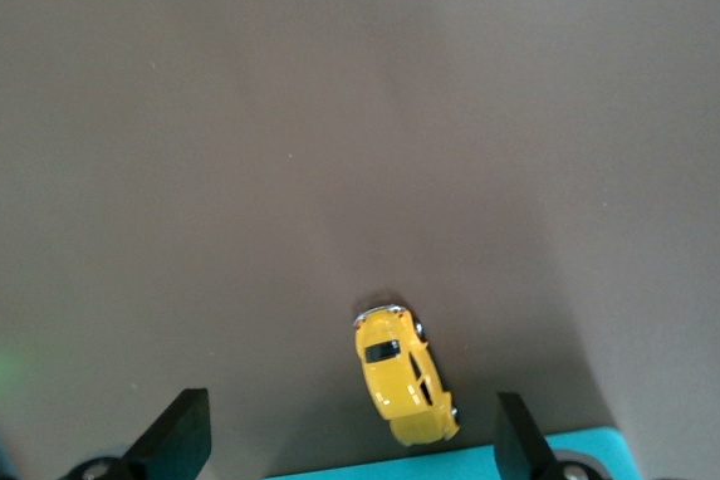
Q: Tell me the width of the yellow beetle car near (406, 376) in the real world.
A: Roughly 4.9 centimeters
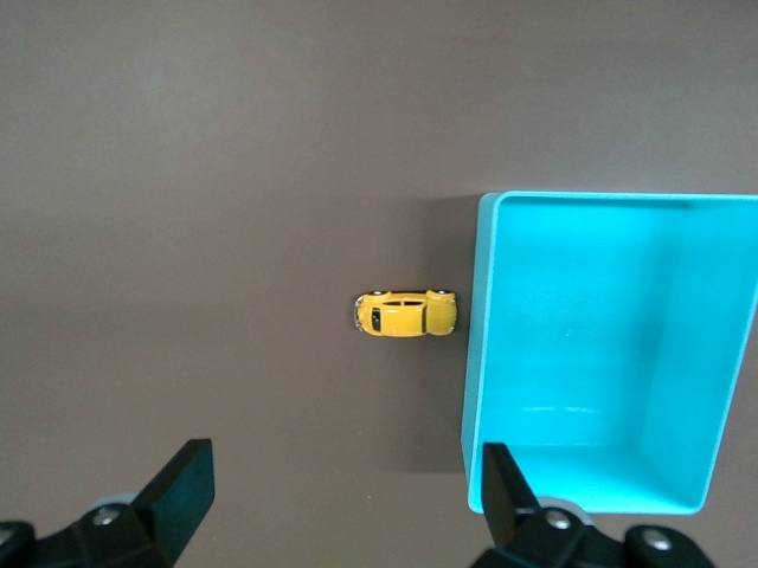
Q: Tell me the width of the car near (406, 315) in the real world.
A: Roughly 4.8 centimeters
